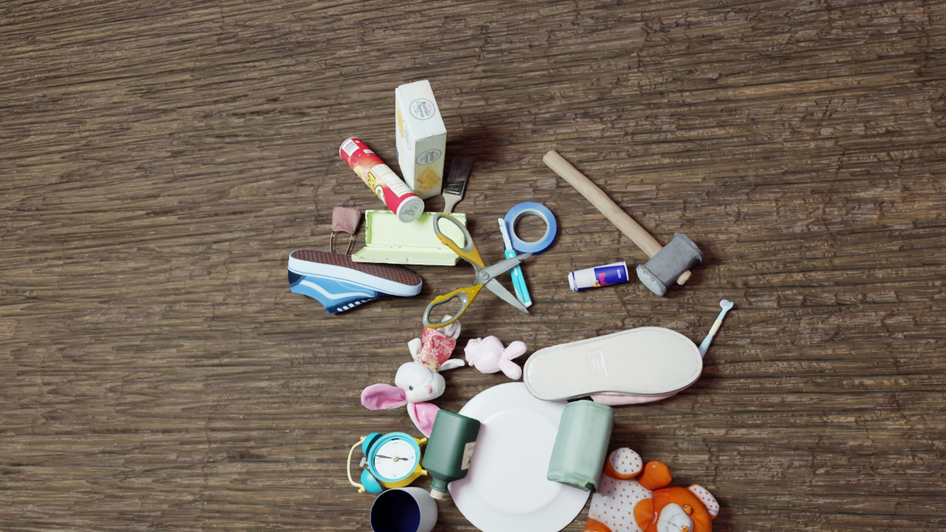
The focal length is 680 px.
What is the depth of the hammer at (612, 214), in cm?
113.2
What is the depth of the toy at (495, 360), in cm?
109.6
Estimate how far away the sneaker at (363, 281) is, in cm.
119.2
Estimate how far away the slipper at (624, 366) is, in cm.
105.6
